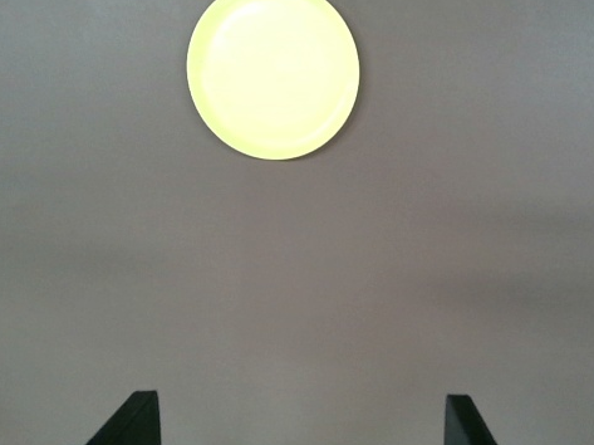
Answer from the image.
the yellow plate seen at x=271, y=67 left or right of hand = Left.
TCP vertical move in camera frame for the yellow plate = Up.
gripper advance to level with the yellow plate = 394 millimetres.
